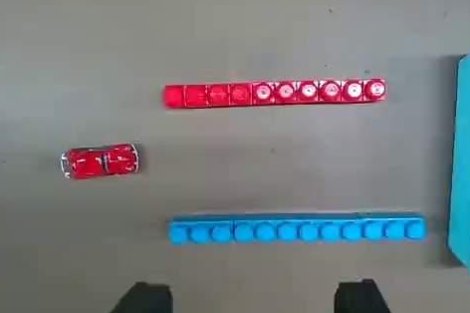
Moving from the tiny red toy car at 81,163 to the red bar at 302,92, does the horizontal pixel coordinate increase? yes
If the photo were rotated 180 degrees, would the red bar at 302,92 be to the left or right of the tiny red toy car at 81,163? left
